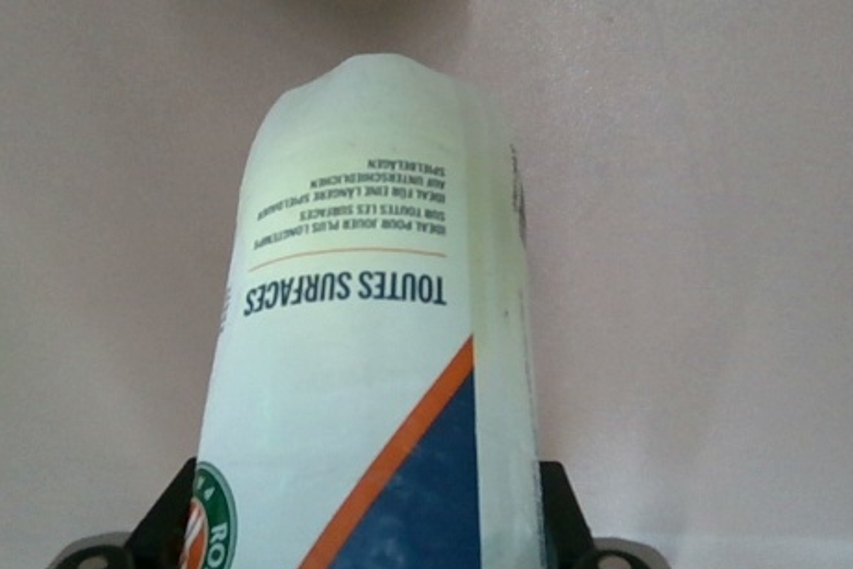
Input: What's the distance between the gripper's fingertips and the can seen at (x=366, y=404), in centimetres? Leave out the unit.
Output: 5.6
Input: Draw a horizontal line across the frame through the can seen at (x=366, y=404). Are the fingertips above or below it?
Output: below
